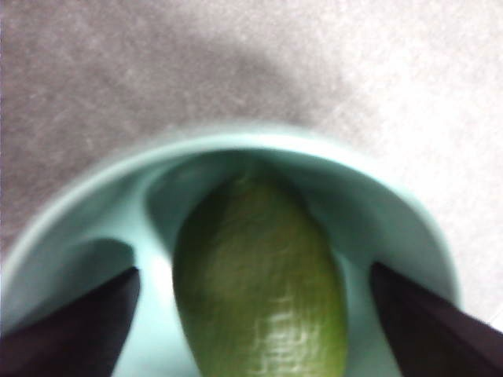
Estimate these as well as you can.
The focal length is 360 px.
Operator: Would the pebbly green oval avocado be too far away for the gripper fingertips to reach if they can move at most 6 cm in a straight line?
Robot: No.
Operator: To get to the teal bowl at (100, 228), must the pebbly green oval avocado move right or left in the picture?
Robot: left
